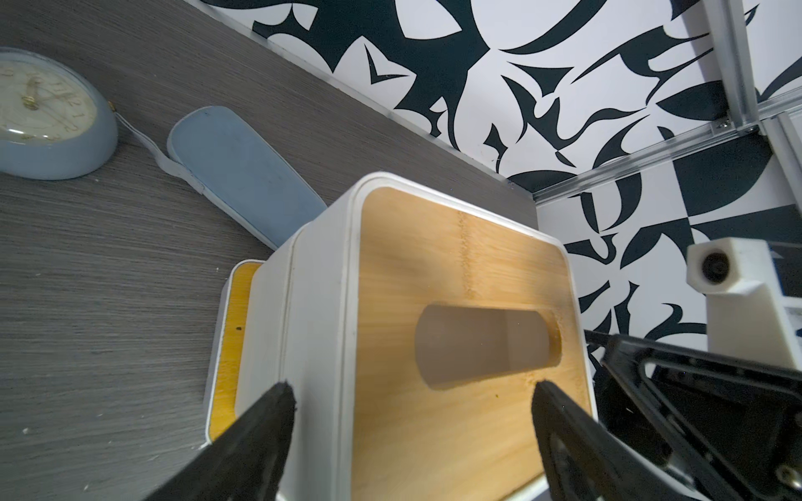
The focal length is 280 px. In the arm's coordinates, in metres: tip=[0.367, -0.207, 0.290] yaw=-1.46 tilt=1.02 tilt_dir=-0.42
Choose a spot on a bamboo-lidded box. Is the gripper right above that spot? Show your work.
Bamboo-lidded box: at (413, 308)
Going straight down, the gripper lands at: (408, 399)
Gap right in the picture ≈ 0.001 m
Gap up in the picture ≈ 0.029 m
Picture right, in the arm's axes = (cos(yaw), sin(yaw)) = (cos(-1.46), sin(-1.46)) = (0.111, -0.994)
Picture up, in the arm's axes = (-sin(yaw), cos(yaw)) = (0.994, 0.111)
Move = gap right · picture right + gap up · picture up = 0.001 · (0.111, -0.994) + 0.029 · (0.994, 0.111) = (0.029, 0.002) m
Goal = tip + move = (0.367, -0.207) + (0.029, 0.002) = (0.396, -0.205) m
Length of the move = √(0.029² + 0.002²) = 0.029 m
Lined up (within 0.02 m)? 0.029 ≥ 0.02, so no
